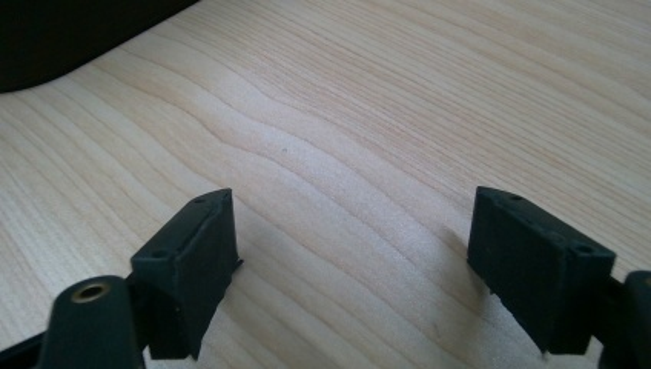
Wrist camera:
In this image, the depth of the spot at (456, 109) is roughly 0.133 meters.
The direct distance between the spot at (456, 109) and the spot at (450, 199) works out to 0.041 meters.
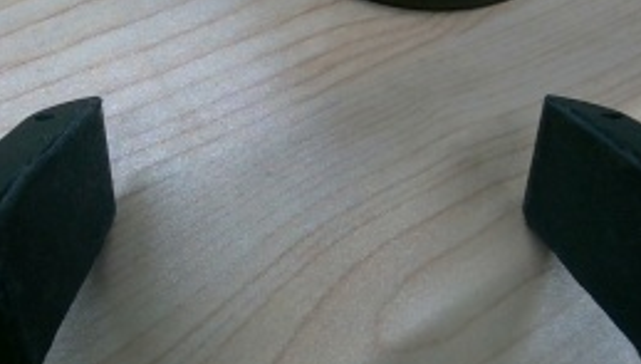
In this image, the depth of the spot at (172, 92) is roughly 0.108 meters.
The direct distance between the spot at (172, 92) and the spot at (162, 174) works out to 0.018 meters.
